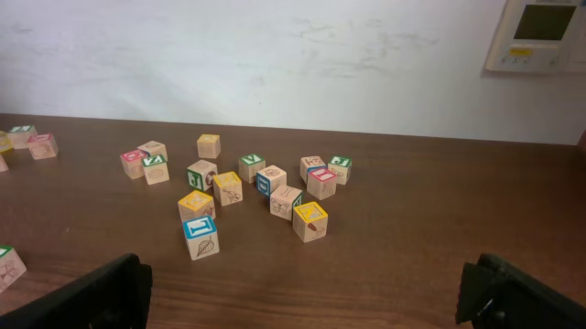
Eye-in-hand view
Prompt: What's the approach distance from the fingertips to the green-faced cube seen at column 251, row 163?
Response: ~32.3 cm.

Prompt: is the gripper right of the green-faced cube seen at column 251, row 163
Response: Yes.

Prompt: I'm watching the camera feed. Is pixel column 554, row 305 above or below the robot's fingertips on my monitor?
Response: Below.

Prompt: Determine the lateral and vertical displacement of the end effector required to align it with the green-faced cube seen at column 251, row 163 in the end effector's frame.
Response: Left by 5.9 cm / down by 10.8 cm.

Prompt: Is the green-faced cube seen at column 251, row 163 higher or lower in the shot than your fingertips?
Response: Higher.

